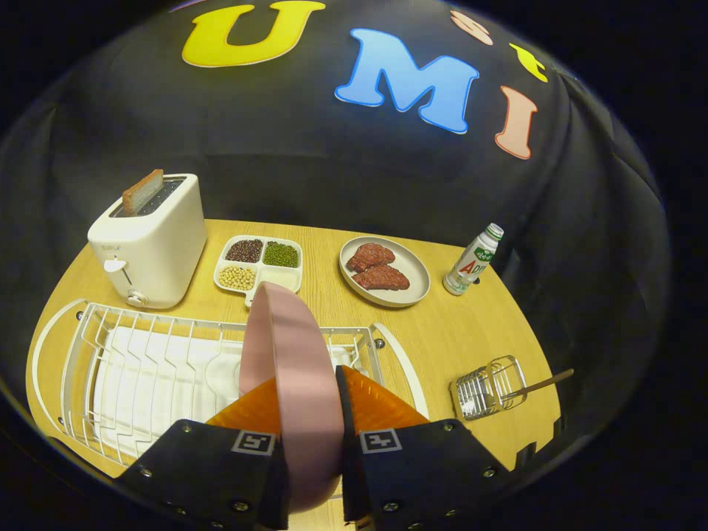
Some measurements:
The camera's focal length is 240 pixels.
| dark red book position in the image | No dark red book in this image |
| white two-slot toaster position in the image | (148, 243) |
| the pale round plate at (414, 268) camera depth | 21.5 inches |
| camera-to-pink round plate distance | 3.4 inches |
